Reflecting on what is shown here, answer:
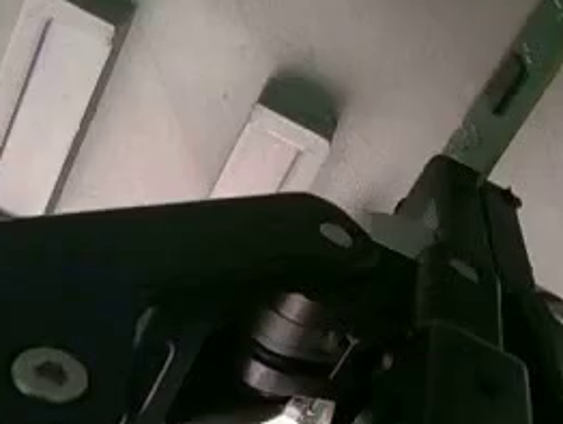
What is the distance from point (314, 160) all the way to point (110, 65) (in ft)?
0.151

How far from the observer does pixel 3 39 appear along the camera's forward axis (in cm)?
18.9

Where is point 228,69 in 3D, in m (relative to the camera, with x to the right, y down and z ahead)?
(-0.010, -0.030, 0.184)

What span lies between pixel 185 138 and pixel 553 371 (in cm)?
10.6

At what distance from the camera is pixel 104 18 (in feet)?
0.569

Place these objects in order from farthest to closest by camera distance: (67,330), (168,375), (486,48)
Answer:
(486,48) > (168,375) > (67,330)

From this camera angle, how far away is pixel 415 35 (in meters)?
0.175

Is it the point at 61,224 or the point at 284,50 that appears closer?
the point at 61,224

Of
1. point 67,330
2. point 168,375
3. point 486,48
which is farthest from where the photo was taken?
point 486,48

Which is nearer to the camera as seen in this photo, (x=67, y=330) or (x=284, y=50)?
(x=67, y=330)

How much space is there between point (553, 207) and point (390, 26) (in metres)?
0.055

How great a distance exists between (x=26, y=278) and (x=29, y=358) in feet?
0.037

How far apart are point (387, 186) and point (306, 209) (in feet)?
0.240

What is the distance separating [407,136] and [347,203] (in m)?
0.021

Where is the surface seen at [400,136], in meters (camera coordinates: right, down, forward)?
(0.026, -0.016, 0.185)

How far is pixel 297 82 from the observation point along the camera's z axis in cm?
18.3

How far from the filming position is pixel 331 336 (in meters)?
0.114

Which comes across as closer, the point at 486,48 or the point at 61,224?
the point at 61,224

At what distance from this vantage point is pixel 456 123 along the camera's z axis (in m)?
0.182

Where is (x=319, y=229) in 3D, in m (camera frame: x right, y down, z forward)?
(0.005, 0.002, 0.117)

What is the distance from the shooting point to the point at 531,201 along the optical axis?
18.8cm

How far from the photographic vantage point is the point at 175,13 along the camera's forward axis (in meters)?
0.180

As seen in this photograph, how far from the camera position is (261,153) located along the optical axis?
0.181 metres
